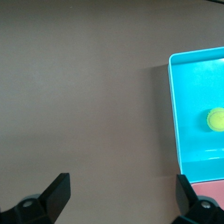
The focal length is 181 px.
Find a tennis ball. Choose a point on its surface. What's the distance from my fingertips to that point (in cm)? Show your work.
Where the fingertips would meet: pixel (124, 178), depth ≈ 16.4 cm
Tennis ball: pixel (219, 119), depth ≈ 46.6 cm
Forward = object depth - fingertip depth = 46.6 - 16.4 = 30.2 cm
Right of the fingertips ≈ 22.6 cm
Down from the fingertips ≈ -4.2 cm
Total distance = sqrt(forward^2 + right^2 + down^2) = sqrt(30.2^2 + 22.6^2 + (-4.2)^2) = 38.0 cm
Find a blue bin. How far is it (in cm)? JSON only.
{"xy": [175, 111], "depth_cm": 43.5}
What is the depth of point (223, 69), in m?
0.51
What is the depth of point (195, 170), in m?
0.50
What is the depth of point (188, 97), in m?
0.52
